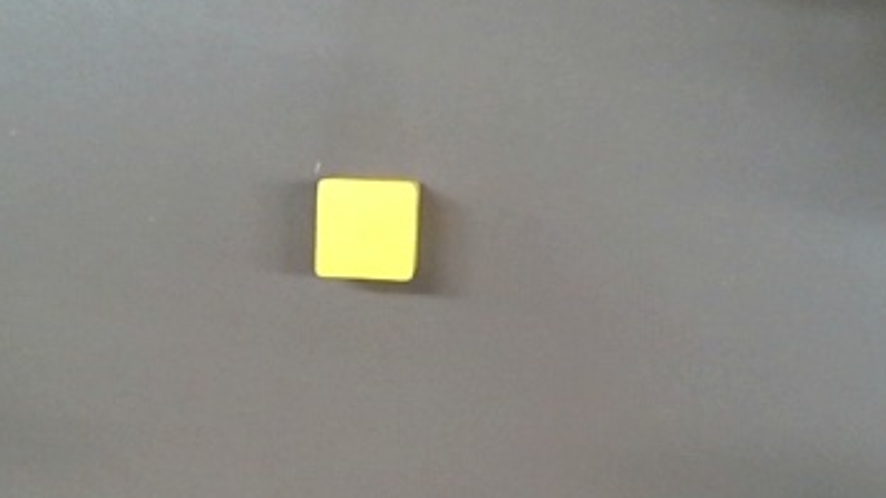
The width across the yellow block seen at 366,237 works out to 0.05 m.
